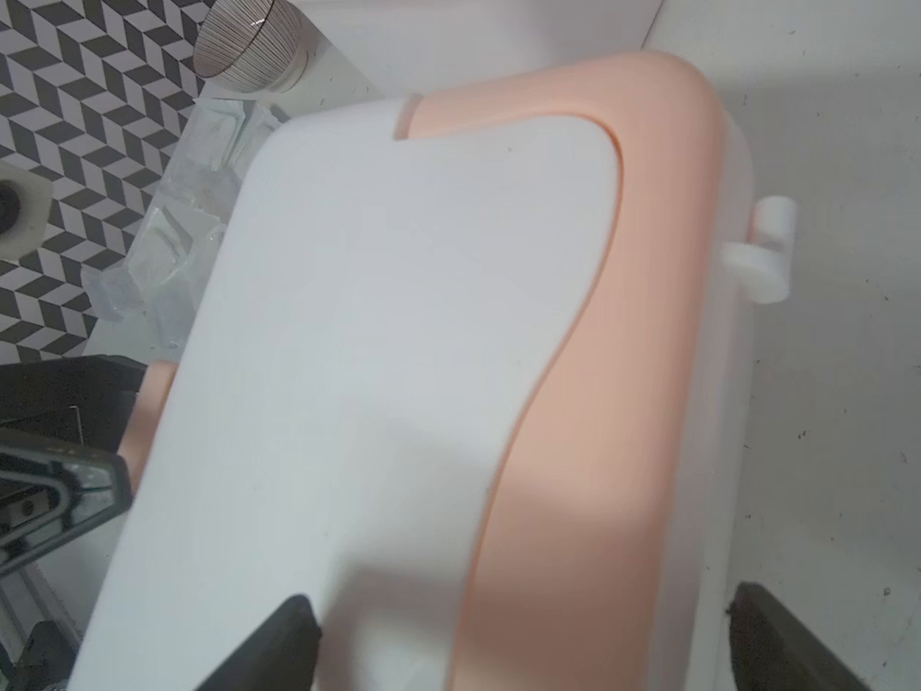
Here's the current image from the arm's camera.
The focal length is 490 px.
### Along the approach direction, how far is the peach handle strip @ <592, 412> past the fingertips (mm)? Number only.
10

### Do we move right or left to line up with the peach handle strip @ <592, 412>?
right

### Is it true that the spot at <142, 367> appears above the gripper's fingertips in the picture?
yes

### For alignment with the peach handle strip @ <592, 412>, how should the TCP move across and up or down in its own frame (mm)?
18 to the right, then 37 up

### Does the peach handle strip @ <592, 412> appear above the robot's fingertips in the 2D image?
yes

